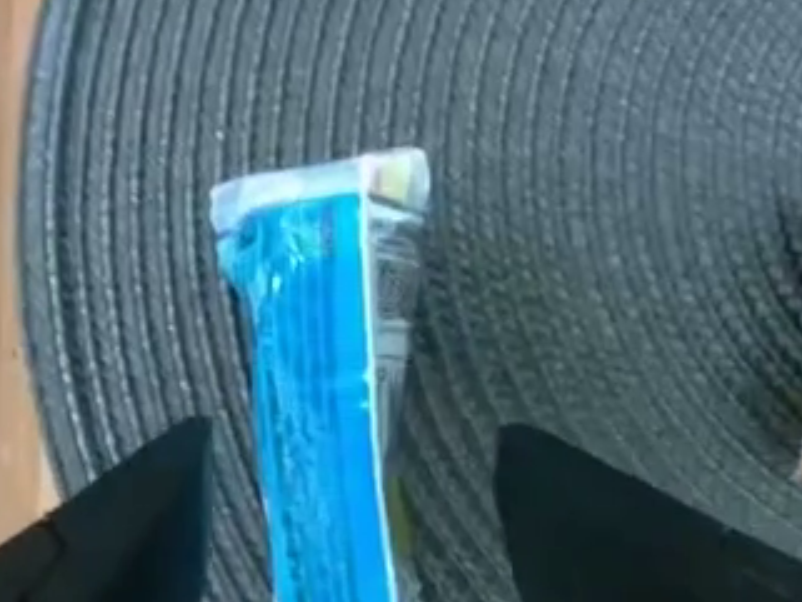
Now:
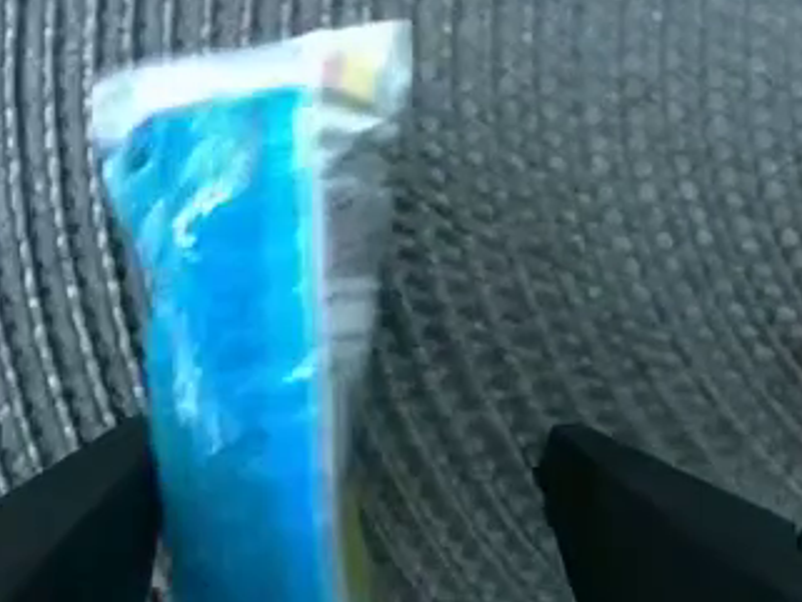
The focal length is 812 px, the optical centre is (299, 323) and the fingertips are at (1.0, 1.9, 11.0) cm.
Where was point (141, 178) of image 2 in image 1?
[247, 253]
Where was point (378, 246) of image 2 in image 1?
[412, 298]
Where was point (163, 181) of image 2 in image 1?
[263, 254]
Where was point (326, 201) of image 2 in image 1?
[377, 267]
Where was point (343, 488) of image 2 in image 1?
[388, 467]
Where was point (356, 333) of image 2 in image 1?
[398, 356]
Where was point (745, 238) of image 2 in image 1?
[686, 294]
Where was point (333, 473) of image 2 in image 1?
[380, 455]
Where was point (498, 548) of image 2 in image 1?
[504, 518]
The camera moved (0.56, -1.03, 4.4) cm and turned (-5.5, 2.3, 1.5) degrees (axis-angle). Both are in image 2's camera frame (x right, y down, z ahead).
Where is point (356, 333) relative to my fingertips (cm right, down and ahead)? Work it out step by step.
In image 1: (398, 356)
Lens distortion: small
Without the rotation = (398, 356) rotated by (5.5, -2.3, -1.5) degrees = (365, 276)
Parallax in y = 276 − 333 = -57 px
Pixels from centre = 276 − 323 = -47 px
Depth = (focal length × move down − pixels from centre × move ahead) ÷ parallax = (812 × (-1.03) − (-47) × 4.4) ÷ (-57) = (-836.36 − (-206.8)) ÷ (-57) = -629.56 ÷ (-57) = 11.0 cm
Right of the camera = (x − centre x) × depth ÷ focal length = (356 − 299) × 11.0 ÷ 812 = 0.8 cm
Down from the camera = (y − centre y) × depth ÷ focal length = (333 − 323) × 11.0 ÷ 812 = 0.1 cm
Offset = (right, down, depth) − fingertips = (0.8, 0.1, 11.0) − (1.0, 1.9, 11.0) = (-0.2, -1.8, 0.0) cm
If I closed now, would that point be between the fingertips? maybe
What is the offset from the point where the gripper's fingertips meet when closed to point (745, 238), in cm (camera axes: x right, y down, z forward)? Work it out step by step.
In image 1: (686, 294)
Lens distortion: small
Without the rotation = (686, 294) rotated by (5.5, -2.3, -1.5) degrees = (648, 207)
Parallax in x = 648 − 745 = -97 px
Pixels from centre = 648 − 299 = 349 px
Depth = (focal length × move right − pixels from centre × move ahead) ÷ parallax = (812 × 0.56 − 349 × 4.4) ÷ (-97) = (454.72 − 1535.6) ÷ (-97) = -1080.88 ÷ (-97) = 11.1 cm
Right of the camera = (x − centre x) × depth ÷ focal length = (745 − 299) × 11.1 ÷ 812 = 6.1 cm
Down from the camera = (y − centre y) × depth ÷ focal length = (238 − 323) × 11.1 ÷ 812 = -1.2 cm
Offset = (right, down, depth) − fingertips = (6.1, -1.2, 11.1) − (1.0, 1.9, 11.0) = (5.1, -3.1, 0.1) cm
If I closed now, would that point be between the fingertips? no
